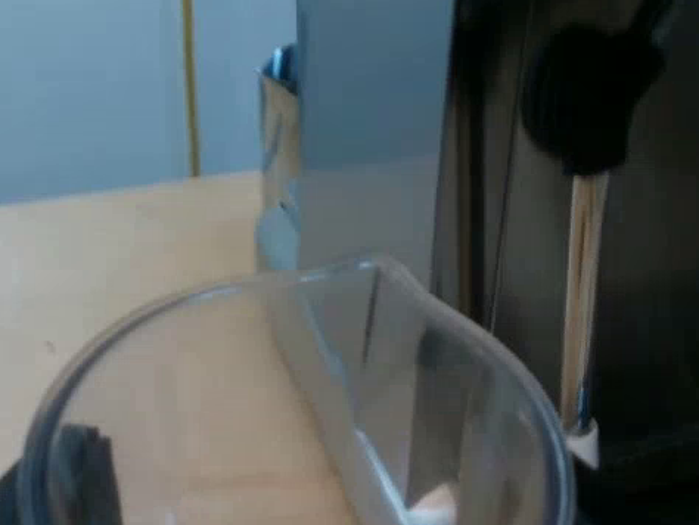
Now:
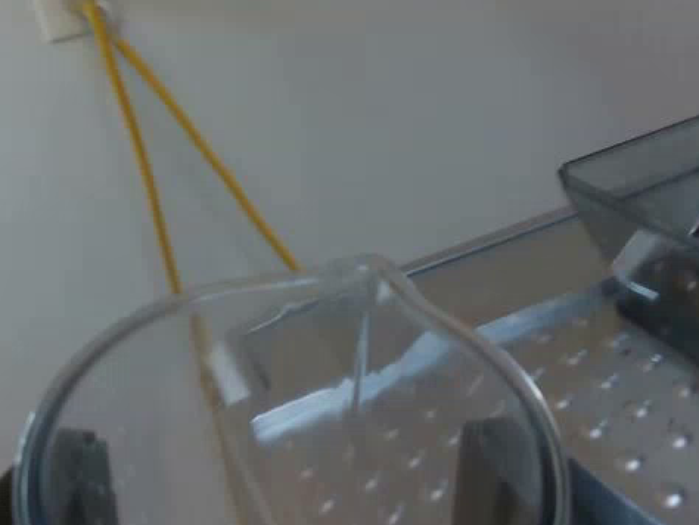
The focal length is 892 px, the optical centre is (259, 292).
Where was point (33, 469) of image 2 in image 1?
on the gripper
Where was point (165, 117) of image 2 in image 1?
out of view
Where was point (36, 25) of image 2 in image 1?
out of view
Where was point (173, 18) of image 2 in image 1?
out of view
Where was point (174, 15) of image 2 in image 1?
out of view
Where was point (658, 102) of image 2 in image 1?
out of view
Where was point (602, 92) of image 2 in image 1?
out of view
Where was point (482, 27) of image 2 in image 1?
out of view
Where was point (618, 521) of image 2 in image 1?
on the gripper
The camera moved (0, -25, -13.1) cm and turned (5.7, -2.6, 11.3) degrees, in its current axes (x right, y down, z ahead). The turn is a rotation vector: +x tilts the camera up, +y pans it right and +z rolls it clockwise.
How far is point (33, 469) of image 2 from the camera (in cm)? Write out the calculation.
Match in image 1: it moves with the camera, so can't triangulate
Depth by eye ≈ 10.2 cm
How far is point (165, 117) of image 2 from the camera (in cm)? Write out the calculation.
Match in image 1: out of view, so can't triangulate
Depth by eye ≈ 95.3 cm
